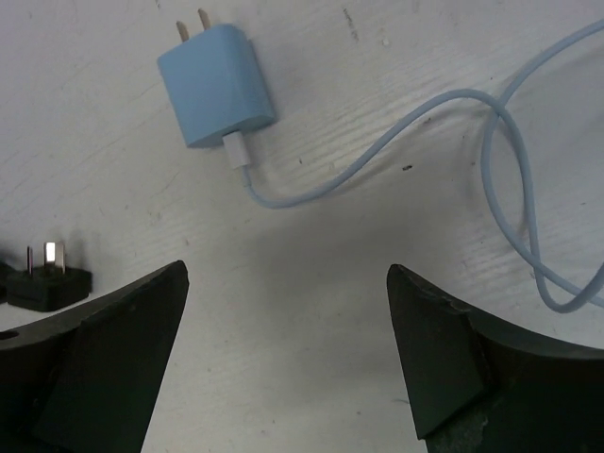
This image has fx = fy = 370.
(1) How far off is pixel 206,180 from whoever took this picture in inches?
Solution: 8.0 inches.
(2) Does the black plug at pixel 47,278 or pixel 541,189 sit farther from the camera?
Solution: The black plug at pixel 47,278.
(3) If I'm looking through this camera, how far away is the blue plug at pixel 217,85 in inches?
Solution: 6.4 inches.
(4) Depth to pixel 377,354, please. I need it in inches.
Solution: 7.7 inches.
(5) Of the desk at pixel 311,359 and pixel 440,239, which lies nearer to the camera?
Solution: Pixel 440,239.
(6) Camera-to-pixel 465,434 range in inches?
Solution: 3.2 inches.
(7) please estimate depth for pixel 201,153
I need it in inches.
Solution: 7.9 inches.
